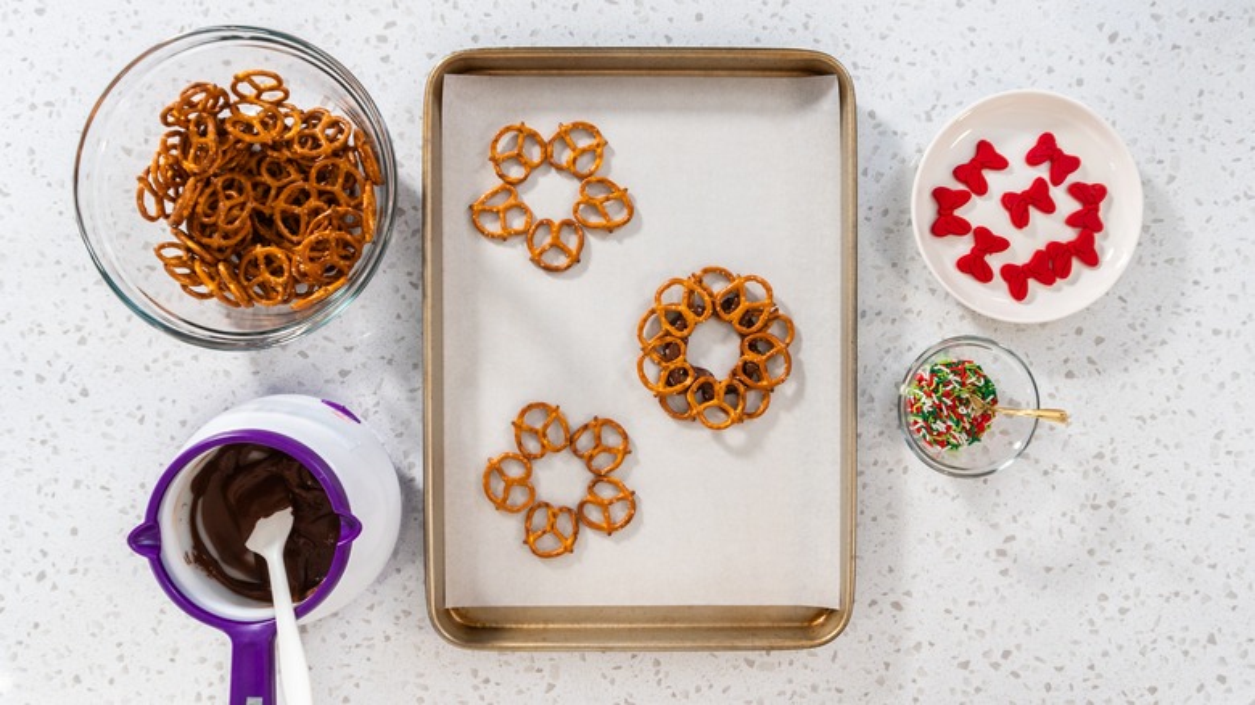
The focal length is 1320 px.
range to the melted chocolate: 72.1 centimetres
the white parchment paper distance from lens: 76.2 centimetres
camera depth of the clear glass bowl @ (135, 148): 71.9 centimetres
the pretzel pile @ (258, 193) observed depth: 70.2 centimetres
